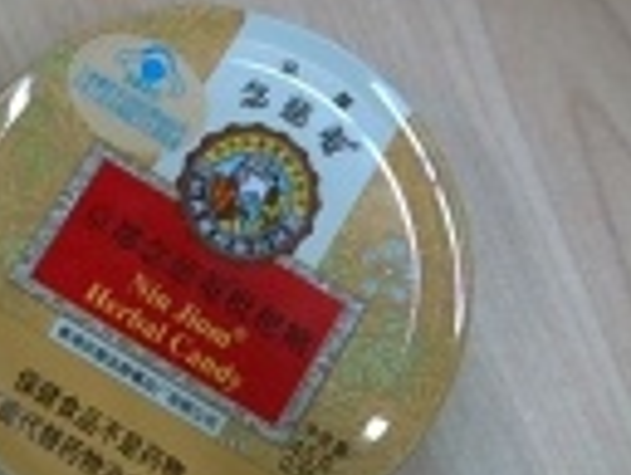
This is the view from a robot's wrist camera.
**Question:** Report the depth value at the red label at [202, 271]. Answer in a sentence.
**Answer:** The depth is 136 millimeters.

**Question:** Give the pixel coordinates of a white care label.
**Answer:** I can't see the white care label here.

